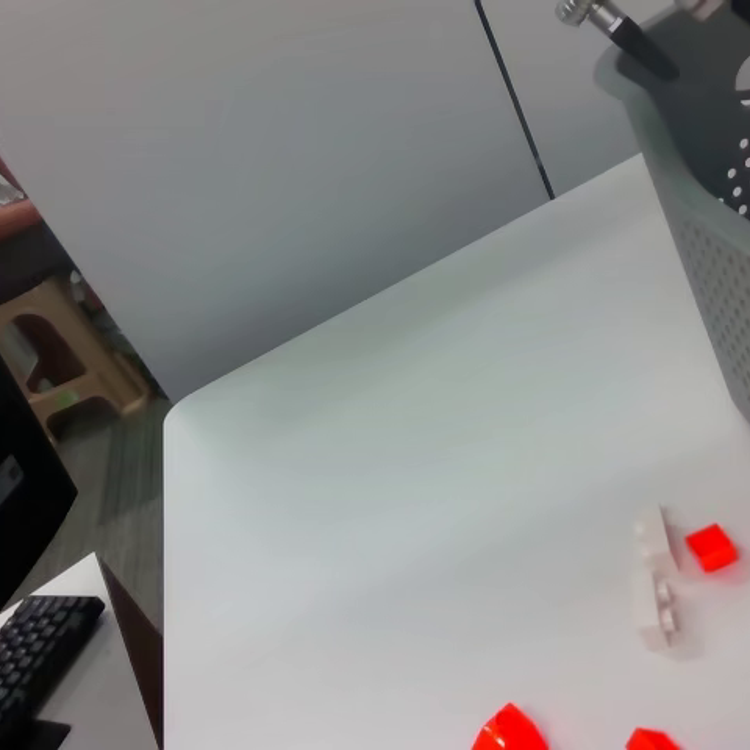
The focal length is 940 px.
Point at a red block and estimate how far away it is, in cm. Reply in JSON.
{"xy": [711, 549], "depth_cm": 41.1}
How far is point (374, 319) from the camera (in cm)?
75.1
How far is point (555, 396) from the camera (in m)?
0.562
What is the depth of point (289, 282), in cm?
82.2
